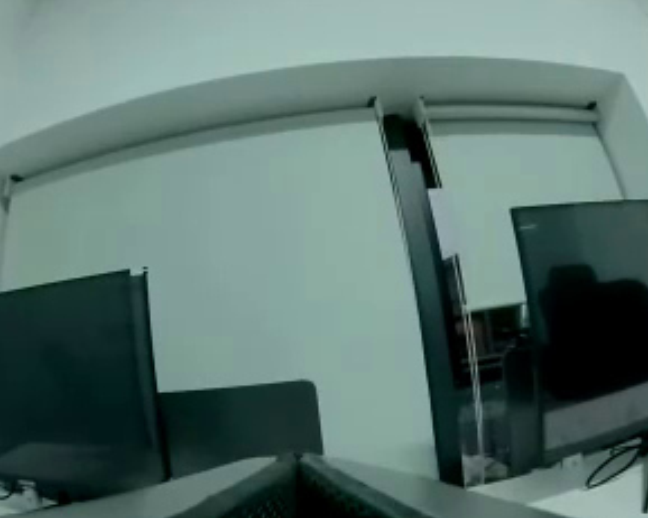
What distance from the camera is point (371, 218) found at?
0.879 metres

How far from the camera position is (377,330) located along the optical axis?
796mm

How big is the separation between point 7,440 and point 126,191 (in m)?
0.731

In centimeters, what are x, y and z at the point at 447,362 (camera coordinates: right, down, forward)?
(31.9, 25.9, 82.0)

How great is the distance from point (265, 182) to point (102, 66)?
2.186 ft

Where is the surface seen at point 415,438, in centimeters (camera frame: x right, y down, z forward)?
(22.2, 41.8, 72.1)

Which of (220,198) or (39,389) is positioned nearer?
(39,389)

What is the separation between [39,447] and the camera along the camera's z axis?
1.384 ft

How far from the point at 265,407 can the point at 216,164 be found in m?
0.685

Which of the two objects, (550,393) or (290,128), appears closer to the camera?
(550,393)

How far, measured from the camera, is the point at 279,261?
849 millimetres

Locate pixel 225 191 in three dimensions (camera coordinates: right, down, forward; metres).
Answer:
(-0.269, -0.189, 0.910)

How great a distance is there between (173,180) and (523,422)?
1.036 metres

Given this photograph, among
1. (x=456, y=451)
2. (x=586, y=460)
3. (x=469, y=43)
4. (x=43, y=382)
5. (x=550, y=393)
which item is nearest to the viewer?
(x=550, y=393)

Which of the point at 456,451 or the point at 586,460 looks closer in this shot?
the point at 586,460

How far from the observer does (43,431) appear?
0.427 metres

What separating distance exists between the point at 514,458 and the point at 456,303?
0.419m

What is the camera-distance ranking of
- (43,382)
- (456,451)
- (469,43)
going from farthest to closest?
(469,43)
(456,451)
(43,382)

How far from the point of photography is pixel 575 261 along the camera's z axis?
43.6 centimetres

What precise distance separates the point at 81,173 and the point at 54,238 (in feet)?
0.753

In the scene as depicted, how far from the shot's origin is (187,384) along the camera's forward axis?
2.492 feet

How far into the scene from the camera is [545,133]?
101.8 cm

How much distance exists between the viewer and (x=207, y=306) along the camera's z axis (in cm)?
81.7
